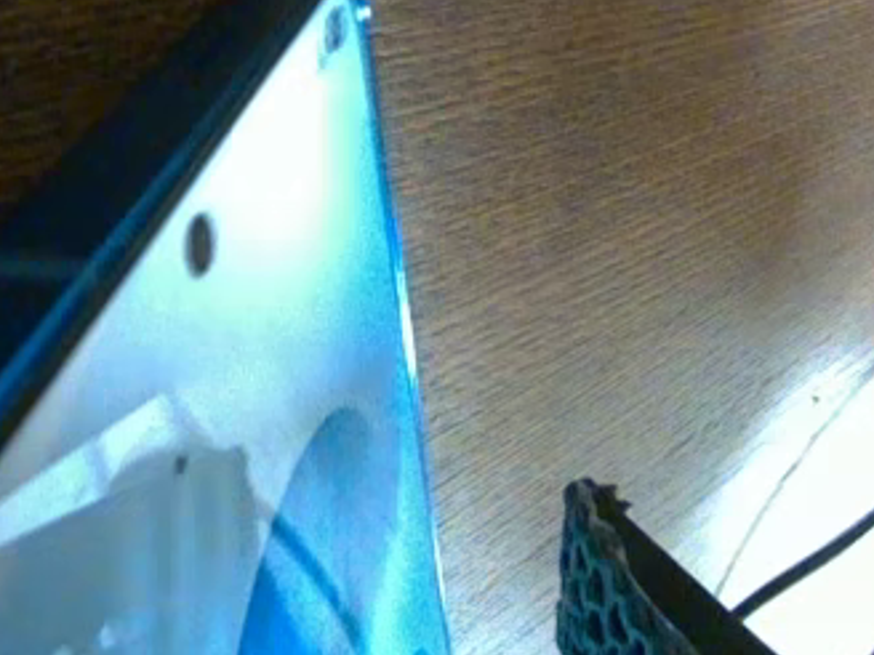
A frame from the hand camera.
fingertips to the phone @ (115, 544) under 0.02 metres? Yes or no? No.
